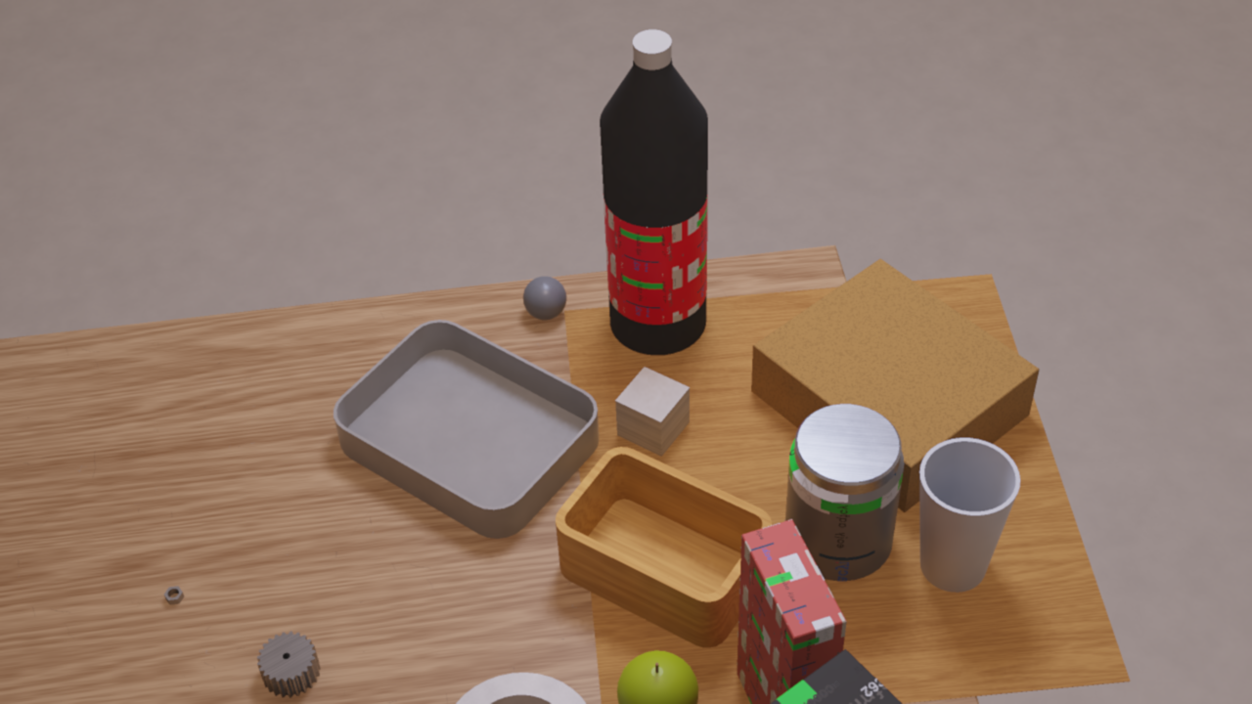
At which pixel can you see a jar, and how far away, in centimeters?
[845,489], 126.1 centimeters

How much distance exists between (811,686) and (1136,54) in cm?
217.4

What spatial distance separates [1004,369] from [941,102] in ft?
5.047

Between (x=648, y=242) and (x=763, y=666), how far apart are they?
38.7 cm

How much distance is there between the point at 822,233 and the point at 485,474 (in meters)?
1.339

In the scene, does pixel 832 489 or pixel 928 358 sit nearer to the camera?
pixel 832 489

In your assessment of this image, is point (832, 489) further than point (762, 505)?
No

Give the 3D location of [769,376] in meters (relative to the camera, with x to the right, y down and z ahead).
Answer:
(0.122, 0.021, 1.448)

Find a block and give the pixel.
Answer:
(652, 411)

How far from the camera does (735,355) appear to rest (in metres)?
1.516

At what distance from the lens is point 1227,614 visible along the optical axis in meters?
2.164

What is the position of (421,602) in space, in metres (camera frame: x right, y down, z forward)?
(-0.162, 0.198, 1.345)

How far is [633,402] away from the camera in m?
1.422

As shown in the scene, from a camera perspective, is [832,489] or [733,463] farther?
[733,463]

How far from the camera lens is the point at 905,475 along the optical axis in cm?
136.1

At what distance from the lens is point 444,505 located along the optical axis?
4.573 feet

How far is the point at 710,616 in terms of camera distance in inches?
50.32

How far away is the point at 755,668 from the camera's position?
1229 millimetres

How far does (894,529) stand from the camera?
1.339m
